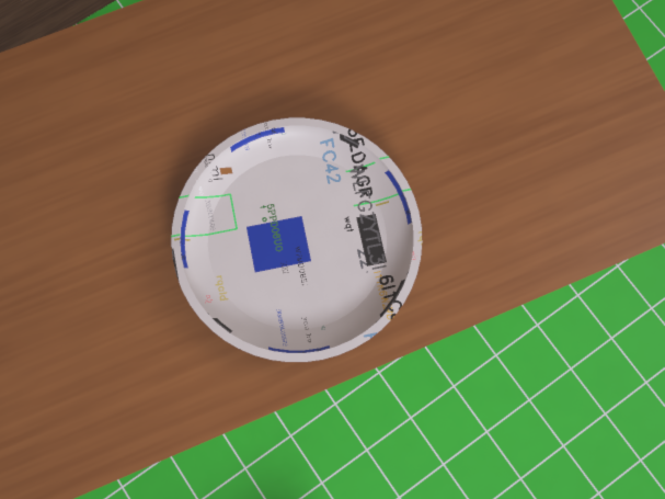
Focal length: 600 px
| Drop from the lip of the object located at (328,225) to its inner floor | 11 mm |
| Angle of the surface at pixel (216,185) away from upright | 65 degrees |
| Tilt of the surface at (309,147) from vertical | 66 degrees |
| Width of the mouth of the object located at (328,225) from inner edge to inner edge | 135 mm |
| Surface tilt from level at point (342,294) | 0 degrees |
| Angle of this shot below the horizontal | 77 degrees |
